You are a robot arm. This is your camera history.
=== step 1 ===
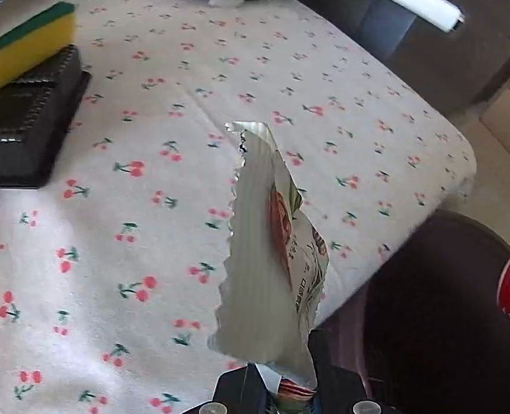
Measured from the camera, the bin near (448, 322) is 38 centimeters away.
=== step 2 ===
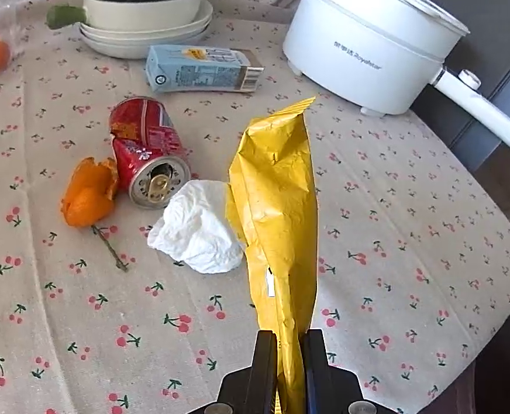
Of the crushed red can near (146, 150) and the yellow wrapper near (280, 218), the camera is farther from the crushed red can.
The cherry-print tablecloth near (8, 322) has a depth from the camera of 18 centimeters.
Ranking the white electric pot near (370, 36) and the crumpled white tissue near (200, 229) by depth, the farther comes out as the white electric pot.
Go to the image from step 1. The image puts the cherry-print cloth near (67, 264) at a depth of 16 centimeters.
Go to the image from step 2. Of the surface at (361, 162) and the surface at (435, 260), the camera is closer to the surface at (435, 260).
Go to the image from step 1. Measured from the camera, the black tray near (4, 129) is 15 centimeters away.
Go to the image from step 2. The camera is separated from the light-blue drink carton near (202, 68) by 34 centimeters.
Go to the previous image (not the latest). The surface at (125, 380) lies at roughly 13 centimeters from the camera.
